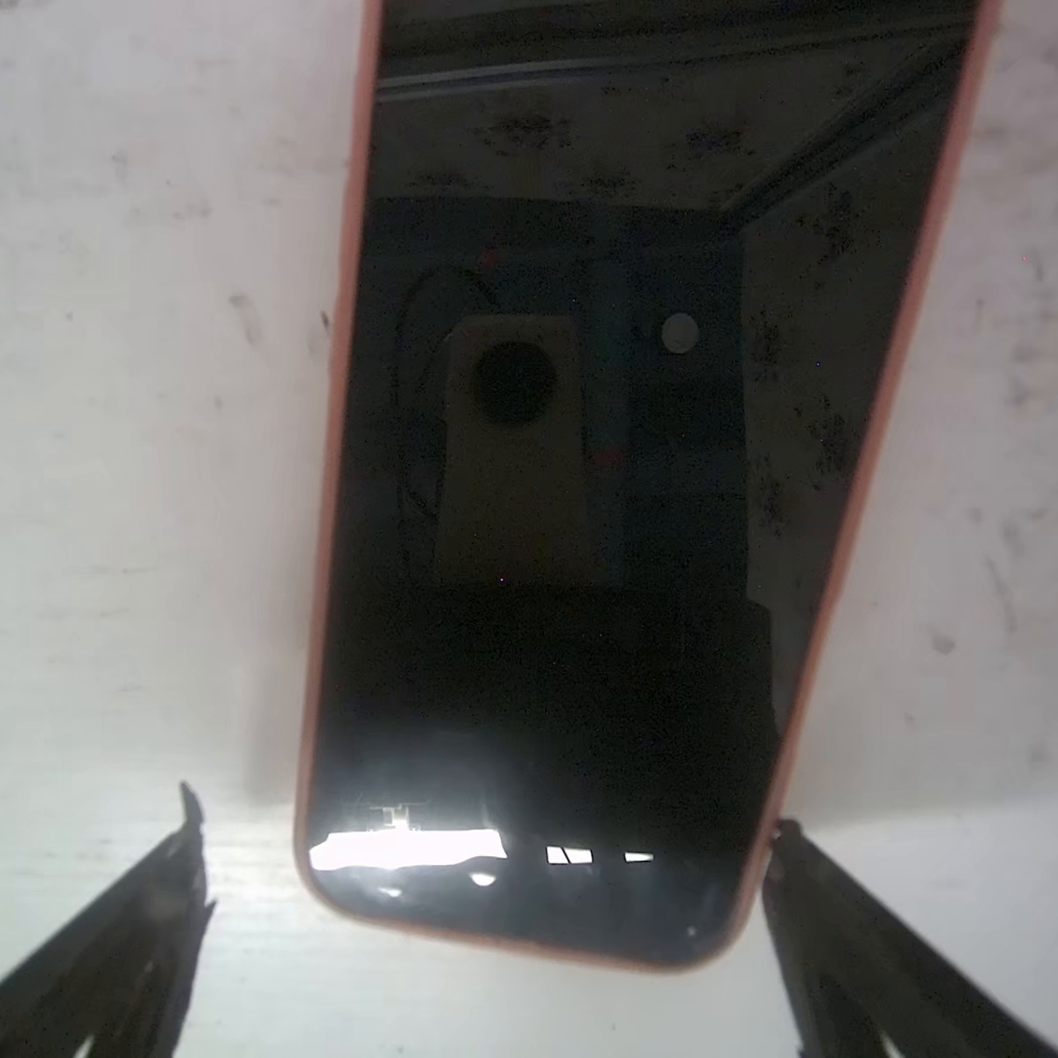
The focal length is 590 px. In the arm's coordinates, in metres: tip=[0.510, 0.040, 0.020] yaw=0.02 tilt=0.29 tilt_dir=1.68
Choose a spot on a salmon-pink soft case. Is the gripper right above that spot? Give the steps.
Salmon-pink soft case: pixel (619, 478)
Spot straight below the gripper: (477, 862)
Offset right in the picture ≈ 0.020 m
Offset up in the picture ≈ 0.059 m
Picture right, in the arm's axes = (cos(yaw), sin(yaw)) = (cos(0.02), sin(0.02)) = (1.000, 0.020)
Picture up, in the arm's axes = (-sin(yaw), cos(yaw)) = (-0.020, 1.000)
Move = offset right × picture right + offset up × picture up = 0.020 × (1.000, 0.020) + 0.059 × (-0.020, 1.000) = (0.019, 0.059) m
Target = tip + move = (0.510, 0.040) + (0.019, 0.059) = (0.529, 0.099) m
Distance to move = √(0.019² + 0.059²) = 0.062 m
Lined up (within 0.02 m)? 0.062 ≥ 0.02, so no
